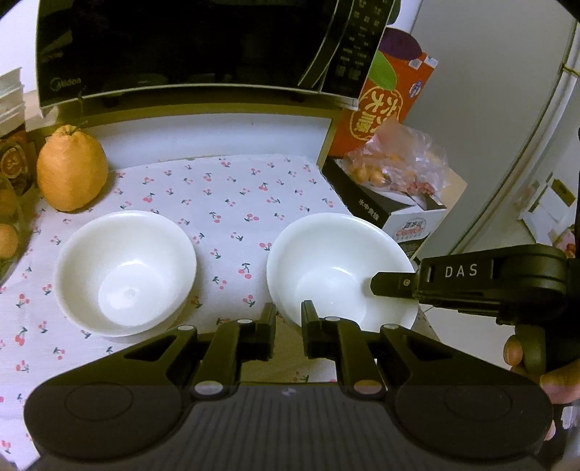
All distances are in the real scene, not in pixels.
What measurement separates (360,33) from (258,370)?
0.40m

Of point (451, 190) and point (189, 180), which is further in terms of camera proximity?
point (451, 190)

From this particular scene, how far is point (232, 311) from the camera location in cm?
21.7

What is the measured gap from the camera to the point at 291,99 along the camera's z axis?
0.38 metres

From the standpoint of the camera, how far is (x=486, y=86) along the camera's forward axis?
421 millimetres

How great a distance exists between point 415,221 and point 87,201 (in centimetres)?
62.9

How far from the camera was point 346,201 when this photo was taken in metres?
0.61

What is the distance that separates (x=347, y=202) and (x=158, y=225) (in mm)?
486

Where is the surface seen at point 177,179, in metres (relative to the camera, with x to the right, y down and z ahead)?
(-0.139, -0.083, 0.314)

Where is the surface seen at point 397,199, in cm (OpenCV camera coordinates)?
(24.8, -10.4, 56.5)

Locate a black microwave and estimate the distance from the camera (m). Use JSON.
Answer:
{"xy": [189, 47], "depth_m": 0.211}

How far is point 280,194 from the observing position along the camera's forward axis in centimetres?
34.5

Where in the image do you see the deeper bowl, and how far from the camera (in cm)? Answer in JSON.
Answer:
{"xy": [125, 272], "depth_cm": 20.8}

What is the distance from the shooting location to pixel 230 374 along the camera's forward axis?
0.210ft

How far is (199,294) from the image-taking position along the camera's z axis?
220 millimetres

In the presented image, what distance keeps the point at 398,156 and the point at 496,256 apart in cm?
48.7

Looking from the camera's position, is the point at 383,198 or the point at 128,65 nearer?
the point at 128,65

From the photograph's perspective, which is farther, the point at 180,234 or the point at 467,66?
the point at 467,66

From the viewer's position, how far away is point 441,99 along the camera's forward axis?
20.99 inches

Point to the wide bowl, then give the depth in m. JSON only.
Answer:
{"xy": [336, 268], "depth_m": 0.216}
